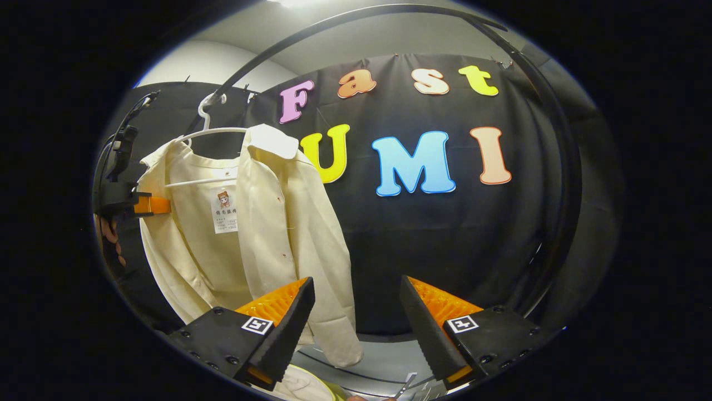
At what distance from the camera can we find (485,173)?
0.62 m

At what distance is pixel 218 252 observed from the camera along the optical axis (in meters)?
0.25

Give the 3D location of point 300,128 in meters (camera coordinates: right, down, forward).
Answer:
(-0.301, -0.461, 0.831)

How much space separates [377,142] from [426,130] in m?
0.23

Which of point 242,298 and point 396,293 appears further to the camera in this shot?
point 396,293

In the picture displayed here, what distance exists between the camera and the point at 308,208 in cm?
24.6

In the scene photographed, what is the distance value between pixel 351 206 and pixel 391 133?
412mm

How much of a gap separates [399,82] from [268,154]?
832 mm

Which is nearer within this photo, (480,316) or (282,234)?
(480,316)

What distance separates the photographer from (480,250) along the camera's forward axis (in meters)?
0.66

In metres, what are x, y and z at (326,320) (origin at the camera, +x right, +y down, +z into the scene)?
(-0.053, 0.232, 0.247)

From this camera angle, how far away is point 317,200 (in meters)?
0.26

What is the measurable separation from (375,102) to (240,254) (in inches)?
33.38

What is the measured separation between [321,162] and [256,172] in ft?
2.08

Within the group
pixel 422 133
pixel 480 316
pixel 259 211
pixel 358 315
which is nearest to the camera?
pixel 480 316

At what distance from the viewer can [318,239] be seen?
253 mm

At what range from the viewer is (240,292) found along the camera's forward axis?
27.4 cm

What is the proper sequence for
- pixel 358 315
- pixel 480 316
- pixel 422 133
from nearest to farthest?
1. pixel 480 316
2. pixel 422 133
3. pixel 358 315

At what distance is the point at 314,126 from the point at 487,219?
97.8cm

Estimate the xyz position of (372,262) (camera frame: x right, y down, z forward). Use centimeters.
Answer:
(7.3, 31.2, 80.1)

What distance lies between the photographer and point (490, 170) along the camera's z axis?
23.87 inches

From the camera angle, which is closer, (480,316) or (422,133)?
(480,316)

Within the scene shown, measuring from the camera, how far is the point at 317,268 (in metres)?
0.24
